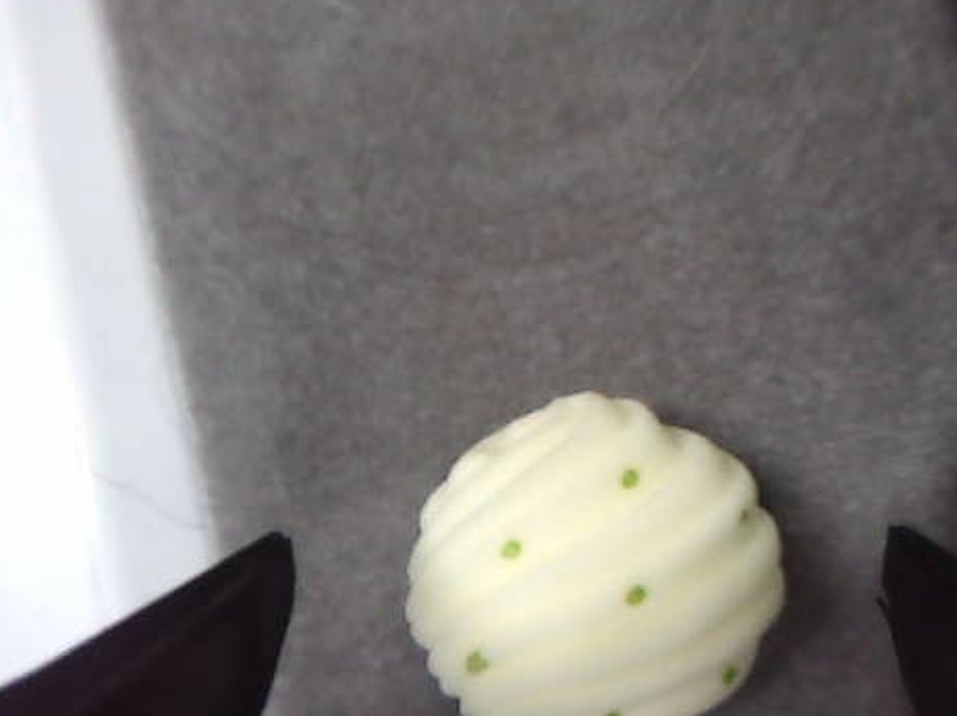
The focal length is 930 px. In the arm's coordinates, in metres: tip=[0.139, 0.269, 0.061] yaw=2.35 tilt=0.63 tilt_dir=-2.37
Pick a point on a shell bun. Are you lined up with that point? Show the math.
Shell bun: pixel (598, 604)
Spot straight below the gripper: (595, 563)
Offset right in the picture ≈ 0.001 m
Offset up in the picture ≈ -0.006 m
Picture right, in the arm's axes = (cos(yaw), sin(yaw)) = (cos(2.35), sin(2.35)) = (-0.703, 0.711)
Picture up, in the arm's axes = (-sin(yaw), cos(yaw)) = (-0.711, -0.703)
Move = offset right * picture right + offset up * picture up = 0.001 * (-0.703, 0.711) + (-0.006) * (-0.711, -0.703) = (0.004, 0.005) m
Target = tip + move = (0.139, 0.269) + (0.004, 0.005) = (0.143, 0.274) m
Distance to move = sqrt(0.004^2 + 0.005^2) = 0.006 m
Lined up (within 0.02 m)? 0.006 < 0.02, so yes
